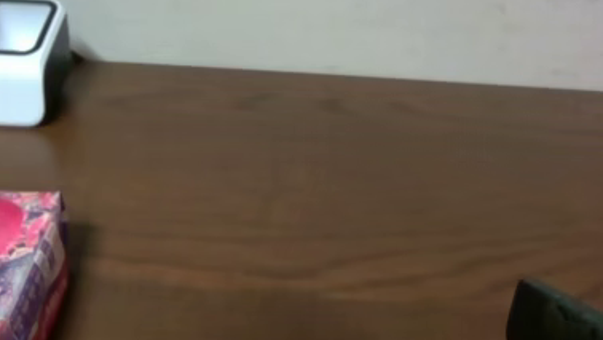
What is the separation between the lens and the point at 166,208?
14.73 inches

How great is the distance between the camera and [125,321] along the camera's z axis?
28.8 centimetres

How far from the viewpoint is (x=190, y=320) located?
29.6 cm

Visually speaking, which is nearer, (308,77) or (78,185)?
(78,185)

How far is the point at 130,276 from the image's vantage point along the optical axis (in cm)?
31.5

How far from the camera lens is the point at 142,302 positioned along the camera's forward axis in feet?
0.985

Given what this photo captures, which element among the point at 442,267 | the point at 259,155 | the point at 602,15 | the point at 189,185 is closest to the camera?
the point at 442,267

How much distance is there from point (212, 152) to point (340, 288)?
0.174 metres

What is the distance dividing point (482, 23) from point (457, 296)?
0.365 m

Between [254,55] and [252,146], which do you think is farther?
[254,55]

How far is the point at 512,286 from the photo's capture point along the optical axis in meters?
0.352

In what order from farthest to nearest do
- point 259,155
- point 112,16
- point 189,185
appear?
1. point 112,16
2. point 259,155
3. point 189,185

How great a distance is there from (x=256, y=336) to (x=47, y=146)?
259 mm

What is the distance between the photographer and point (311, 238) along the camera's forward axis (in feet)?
1.204

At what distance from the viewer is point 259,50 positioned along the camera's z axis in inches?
23.18

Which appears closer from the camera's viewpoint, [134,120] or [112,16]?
[134,120]

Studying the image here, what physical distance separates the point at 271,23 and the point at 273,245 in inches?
12.02

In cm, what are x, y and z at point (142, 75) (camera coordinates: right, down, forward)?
(-17.8, -10.5, 55.8)

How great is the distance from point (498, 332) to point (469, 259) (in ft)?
0.198

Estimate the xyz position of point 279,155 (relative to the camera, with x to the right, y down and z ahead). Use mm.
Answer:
(-20, -13, 452)

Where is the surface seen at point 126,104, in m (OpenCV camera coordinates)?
(-0.175, -0.065, 0.498)

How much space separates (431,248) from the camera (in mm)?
373

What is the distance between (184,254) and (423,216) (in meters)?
0.181
